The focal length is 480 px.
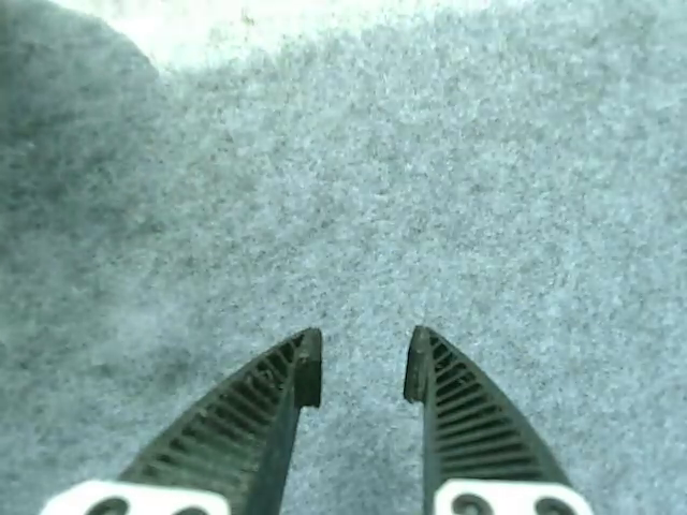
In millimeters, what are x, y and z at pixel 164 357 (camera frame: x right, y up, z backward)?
(-52, -28, -133)

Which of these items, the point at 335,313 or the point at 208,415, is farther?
the point at 335,313

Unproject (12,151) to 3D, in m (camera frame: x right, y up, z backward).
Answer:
(-0.095, 0.029, -0.135)

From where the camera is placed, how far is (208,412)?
9.3 cm

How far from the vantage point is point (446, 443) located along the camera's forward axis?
89 millimetres

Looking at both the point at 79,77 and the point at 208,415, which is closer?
the point at 208,415

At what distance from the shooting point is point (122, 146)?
139 millimetres

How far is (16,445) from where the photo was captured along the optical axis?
4.97 inches

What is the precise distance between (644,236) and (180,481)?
0.496ft

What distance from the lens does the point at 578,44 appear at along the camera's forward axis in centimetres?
16.3

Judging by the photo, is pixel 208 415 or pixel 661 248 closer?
pixel 208 415

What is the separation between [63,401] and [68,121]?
0.077 metres

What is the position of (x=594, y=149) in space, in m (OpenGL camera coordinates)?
(0.078, 0.035, -0.159)

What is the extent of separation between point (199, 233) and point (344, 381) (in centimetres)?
5.9

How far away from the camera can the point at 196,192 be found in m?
0.140

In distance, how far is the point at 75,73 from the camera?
13.9 centimetres

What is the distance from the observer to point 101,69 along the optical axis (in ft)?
0.461

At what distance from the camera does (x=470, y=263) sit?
0.484 ft

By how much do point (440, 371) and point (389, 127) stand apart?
78 millimetres

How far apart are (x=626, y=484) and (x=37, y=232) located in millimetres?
185

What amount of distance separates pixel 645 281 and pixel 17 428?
0.614ft
